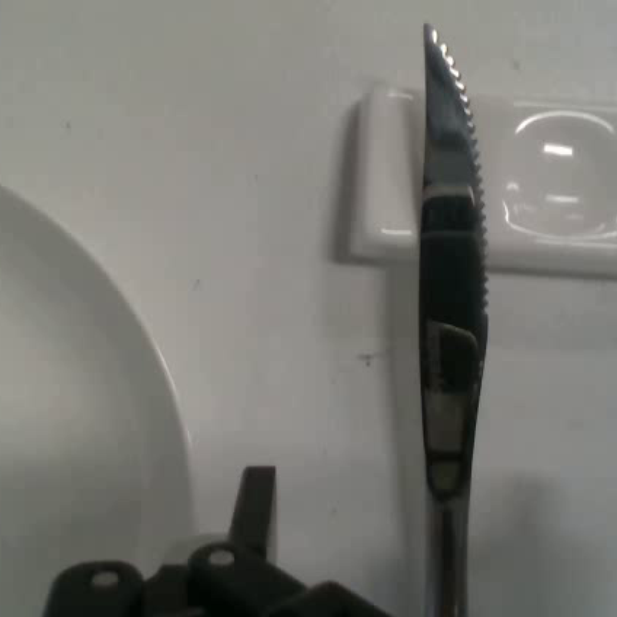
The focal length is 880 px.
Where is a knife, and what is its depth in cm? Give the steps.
Pixel: (454, 320)
Edges: (419, 331), (486, 331)
Apparent size = 486 - 419 = 67 px
Real size ≈ 1.6 cm
Depth = focal length × real size / apparent size = 880 × 1.6 / 67 = 21.0 cm
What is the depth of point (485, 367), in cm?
23.4
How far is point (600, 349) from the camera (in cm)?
23.5
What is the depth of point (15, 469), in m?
0.228
